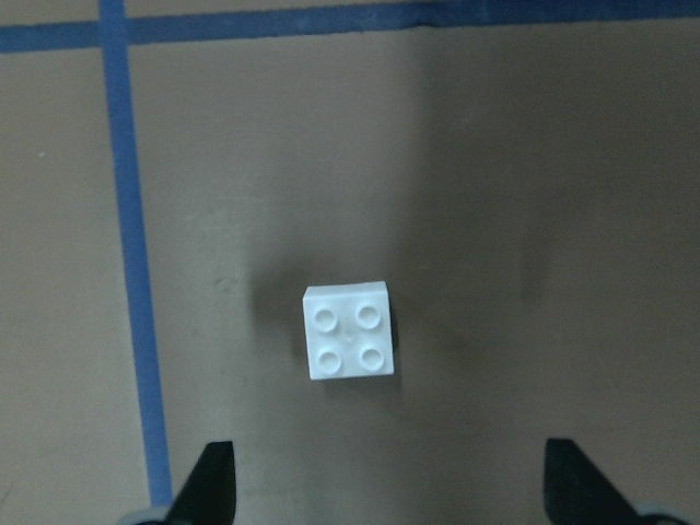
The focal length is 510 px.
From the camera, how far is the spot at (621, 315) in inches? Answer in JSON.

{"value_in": 8.2}

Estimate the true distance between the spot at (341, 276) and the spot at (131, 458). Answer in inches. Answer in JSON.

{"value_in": 4.8}

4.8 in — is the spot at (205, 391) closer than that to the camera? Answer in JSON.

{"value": false}

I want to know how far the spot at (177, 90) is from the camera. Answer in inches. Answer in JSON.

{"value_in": 7.8}

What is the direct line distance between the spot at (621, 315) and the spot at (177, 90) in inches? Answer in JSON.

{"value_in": 7.9}

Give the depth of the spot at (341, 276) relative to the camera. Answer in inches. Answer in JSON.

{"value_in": 8.2}

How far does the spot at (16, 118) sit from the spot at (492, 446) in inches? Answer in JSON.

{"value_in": 9.3}

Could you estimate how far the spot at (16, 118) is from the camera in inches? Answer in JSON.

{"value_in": 7.9}

